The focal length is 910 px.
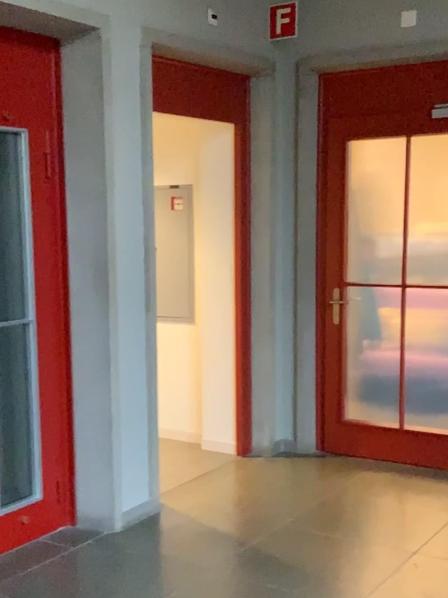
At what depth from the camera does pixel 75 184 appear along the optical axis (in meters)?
4.27

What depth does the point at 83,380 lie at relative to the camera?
14.5ft

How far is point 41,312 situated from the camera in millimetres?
4353

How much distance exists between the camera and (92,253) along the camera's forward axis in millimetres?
4359
